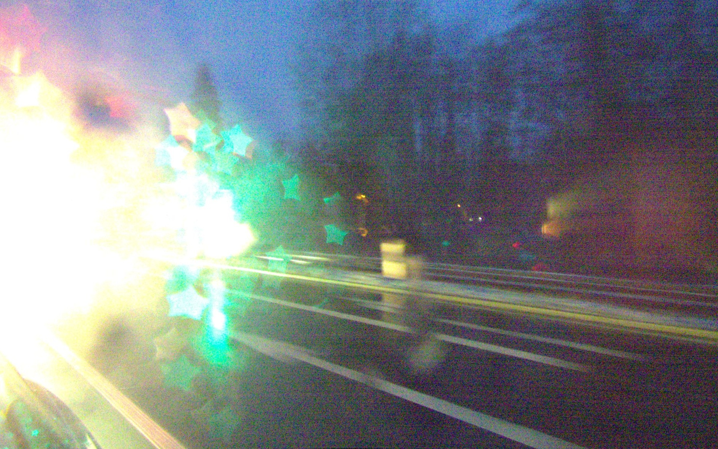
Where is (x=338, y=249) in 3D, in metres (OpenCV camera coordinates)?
(-1.22, 2.18, 31.70)

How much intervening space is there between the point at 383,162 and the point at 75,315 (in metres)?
27.4

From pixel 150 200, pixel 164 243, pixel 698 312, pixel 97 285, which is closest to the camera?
pixel 698 312

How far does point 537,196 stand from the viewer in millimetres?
22224

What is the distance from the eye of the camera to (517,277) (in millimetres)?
10965

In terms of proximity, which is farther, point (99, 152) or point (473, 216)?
point (99, 152)

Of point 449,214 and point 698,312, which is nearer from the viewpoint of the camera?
point 698,312

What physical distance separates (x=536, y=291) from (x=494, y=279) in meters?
2.16

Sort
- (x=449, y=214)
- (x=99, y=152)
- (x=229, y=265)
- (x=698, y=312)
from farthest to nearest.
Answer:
1. (x=99, y=152)
2. (x=449, y=214)
3. (x=229, y=265)
4. (x=698, y=312)

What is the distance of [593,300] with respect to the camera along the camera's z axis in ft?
27.3

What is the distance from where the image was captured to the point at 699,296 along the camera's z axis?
8.81 m

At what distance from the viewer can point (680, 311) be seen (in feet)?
24.0

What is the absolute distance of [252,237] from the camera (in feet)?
96.8

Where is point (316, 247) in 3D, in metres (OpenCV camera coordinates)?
(-3.02, 1.89, 30.21)

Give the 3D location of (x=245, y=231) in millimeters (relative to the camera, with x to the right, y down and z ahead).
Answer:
(-8817, 618, 30529)

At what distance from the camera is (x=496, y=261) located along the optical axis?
27.0 metres

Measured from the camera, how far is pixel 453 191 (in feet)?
168

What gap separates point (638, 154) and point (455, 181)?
33.3m

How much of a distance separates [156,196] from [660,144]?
60.3 meters

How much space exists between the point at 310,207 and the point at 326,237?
261cm

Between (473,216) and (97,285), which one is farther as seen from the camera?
(473,216)

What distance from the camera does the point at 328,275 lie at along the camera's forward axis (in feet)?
33.9

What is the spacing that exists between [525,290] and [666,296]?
3.04 meters
